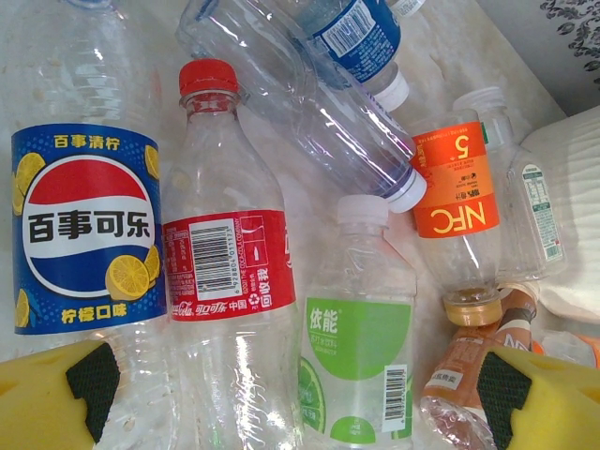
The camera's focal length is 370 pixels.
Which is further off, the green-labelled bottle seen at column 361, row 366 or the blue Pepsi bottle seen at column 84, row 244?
The green-labelled bottle is deeper.
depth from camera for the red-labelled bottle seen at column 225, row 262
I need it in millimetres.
I'd estimate 159 mm.
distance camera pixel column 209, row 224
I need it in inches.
6.3 in.
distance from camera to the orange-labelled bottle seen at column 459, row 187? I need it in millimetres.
Close to 254 mm.
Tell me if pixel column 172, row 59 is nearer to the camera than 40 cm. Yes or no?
yes
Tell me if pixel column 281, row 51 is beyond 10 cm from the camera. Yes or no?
yes
